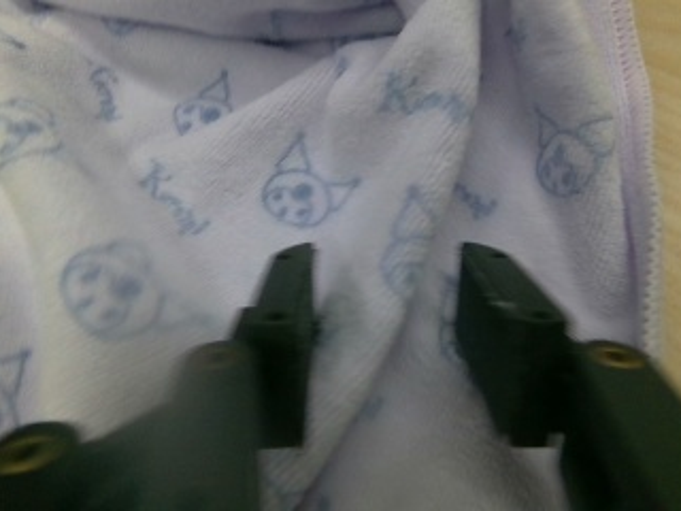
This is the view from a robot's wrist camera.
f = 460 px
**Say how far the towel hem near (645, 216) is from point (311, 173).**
0.092 meters.

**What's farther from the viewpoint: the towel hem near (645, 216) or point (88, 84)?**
Point (88, 84).

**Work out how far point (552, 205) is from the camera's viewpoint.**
0.123 meters.

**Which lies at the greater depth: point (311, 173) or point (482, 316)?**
Point (311, 173).

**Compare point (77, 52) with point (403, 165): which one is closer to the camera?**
Point (403, 165).

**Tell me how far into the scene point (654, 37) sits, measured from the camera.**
0.151 meters.

